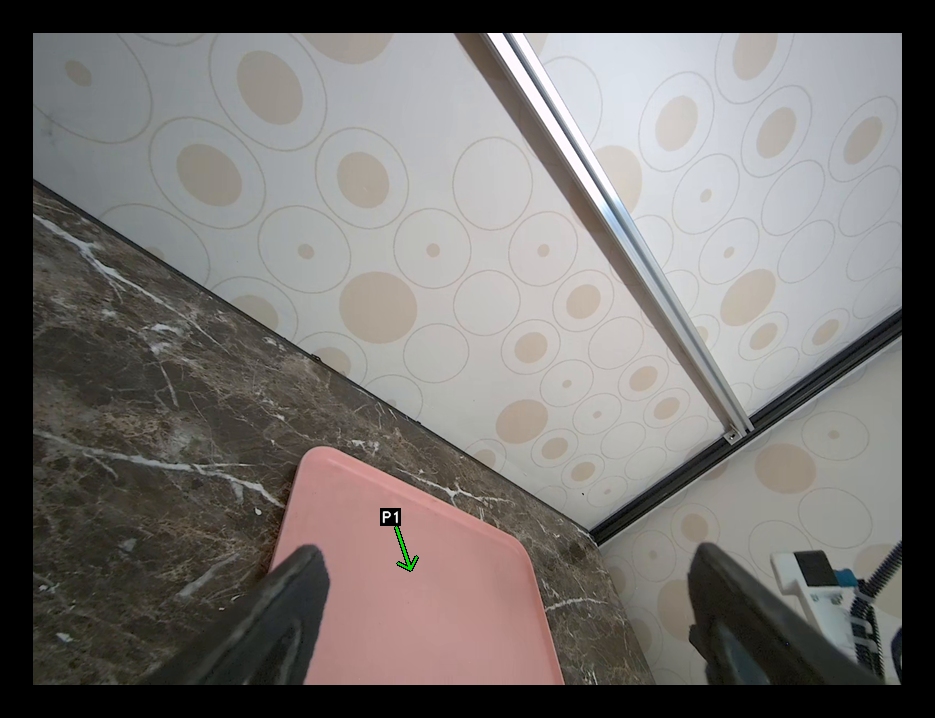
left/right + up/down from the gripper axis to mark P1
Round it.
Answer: 10 cm left / 28 cm down
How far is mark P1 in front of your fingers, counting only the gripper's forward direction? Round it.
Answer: approximately 19 cm
